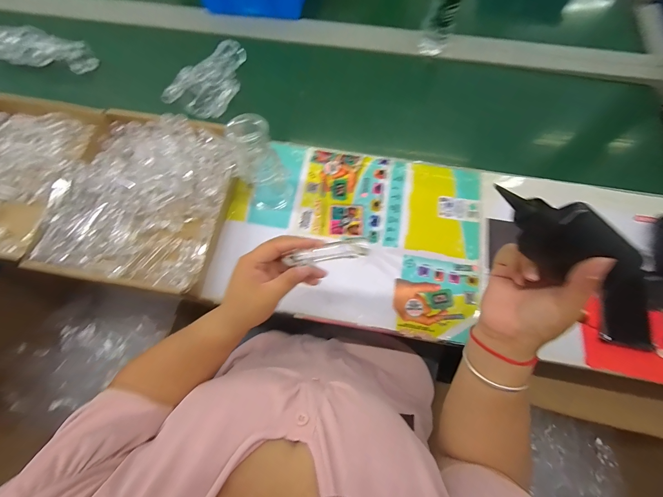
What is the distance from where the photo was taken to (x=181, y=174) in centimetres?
51.1

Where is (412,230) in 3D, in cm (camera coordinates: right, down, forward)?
(14.7, -3.2, 51.7)

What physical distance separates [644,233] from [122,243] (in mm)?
913

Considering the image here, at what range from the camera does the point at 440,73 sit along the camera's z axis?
803mm

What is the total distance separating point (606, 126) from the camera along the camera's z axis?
0.727 meters

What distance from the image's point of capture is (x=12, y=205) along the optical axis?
0.541 metres

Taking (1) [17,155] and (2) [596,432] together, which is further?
(2) [596,432]

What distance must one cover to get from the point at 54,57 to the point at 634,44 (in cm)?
156.2

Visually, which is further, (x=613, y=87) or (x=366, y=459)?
(x=613, y=87)

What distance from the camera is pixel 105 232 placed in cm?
48.6

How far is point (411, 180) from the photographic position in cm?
55.5

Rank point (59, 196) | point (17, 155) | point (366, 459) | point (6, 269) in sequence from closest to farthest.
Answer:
1. point (366, 459)
2. point (59, 196)
3. point (17, 155)
4. point (6, 269)

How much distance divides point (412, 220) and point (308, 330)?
1.007ft

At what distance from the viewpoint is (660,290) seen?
469 millimetres

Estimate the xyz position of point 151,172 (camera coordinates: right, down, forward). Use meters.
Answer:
(-0.321, -0.135, 0.511)

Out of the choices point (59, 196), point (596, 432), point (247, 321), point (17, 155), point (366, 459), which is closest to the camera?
point (366, 459)

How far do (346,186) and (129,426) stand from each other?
0.459 meters

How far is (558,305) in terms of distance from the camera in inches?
9.78

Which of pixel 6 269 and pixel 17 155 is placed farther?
pixel 6 269

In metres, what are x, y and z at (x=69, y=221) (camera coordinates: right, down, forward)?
(-0.426, -0.044, 0.467)

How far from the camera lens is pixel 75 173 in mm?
484

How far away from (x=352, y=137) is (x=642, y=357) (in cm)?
85.6

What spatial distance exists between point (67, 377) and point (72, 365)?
0.031 m
